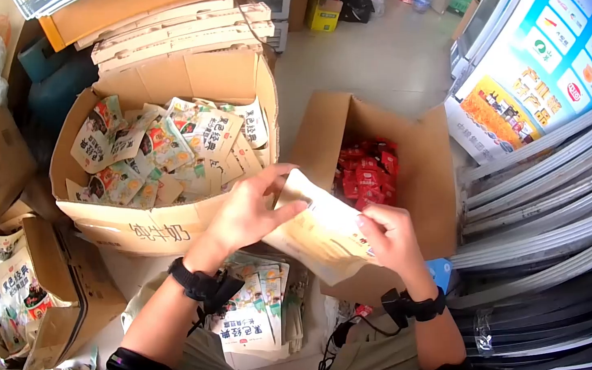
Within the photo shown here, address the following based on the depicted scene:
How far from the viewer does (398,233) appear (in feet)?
0.991

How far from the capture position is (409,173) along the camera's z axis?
2.593 feet

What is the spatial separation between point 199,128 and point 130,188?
29.6 cm

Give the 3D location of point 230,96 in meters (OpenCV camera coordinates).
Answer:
(-0.231, -0.322, 0.839)

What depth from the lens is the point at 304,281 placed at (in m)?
0.812

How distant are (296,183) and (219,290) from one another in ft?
0.585

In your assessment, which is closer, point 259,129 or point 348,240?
point 348,240

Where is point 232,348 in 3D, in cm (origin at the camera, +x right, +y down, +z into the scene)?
(-20.1, 53.2, 67.1)

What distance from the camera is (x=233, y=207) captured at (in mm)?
294

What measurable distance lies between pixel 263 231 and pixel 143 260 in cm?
74.6

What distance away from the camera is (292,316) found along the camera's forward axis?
0.747m

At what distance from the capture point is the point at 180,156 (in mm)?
700

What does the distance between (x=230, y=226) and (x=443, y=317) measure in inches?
13.88

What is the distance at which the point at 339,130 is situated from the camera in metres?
0.771

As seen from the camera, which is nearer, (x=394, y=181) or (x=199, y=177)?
(x=199, y=177)

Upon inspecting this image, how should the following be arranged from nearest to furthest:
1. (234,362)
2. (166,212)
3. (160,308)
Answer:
(160,308), (166,212), (234,362)

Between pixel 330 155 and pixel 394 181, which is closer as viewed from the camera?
pixel 330 155

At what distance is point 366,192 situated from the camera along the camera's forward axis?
0.810m

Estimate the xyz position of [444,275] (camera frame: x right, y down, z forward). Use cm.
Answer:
(56.0, 32.6, 76.9)

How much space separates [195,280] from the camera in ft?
0.846

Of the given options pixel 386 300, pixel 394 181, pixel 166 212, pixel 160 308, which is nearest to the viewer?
pixel 160 308

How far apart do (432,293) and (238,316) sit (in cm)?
60.9

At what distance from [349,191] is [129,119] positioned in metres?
0.851
